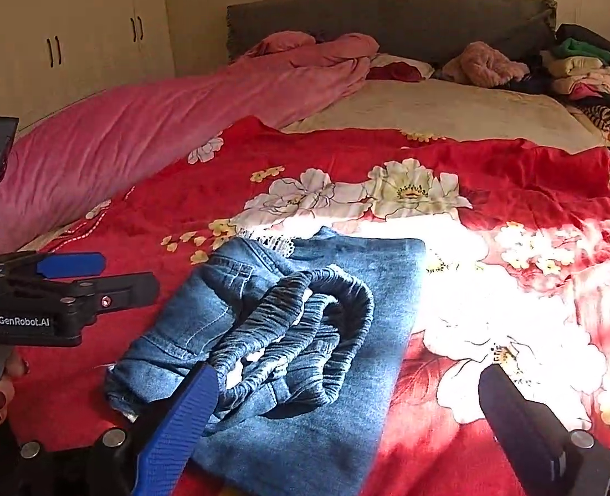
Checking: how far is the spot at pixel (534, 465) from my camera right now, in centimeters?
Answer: 5.7
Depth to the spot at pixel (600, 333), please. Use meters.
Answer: 0.191
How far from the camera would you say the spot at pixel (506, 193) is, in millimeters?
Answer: 410
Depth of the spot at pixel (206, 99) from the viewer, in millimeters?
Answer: 719
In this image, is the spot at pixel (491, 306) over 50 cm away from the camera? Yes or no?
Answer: no
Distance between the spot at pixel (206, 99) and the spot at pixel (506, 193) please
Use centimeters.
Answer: 65.4
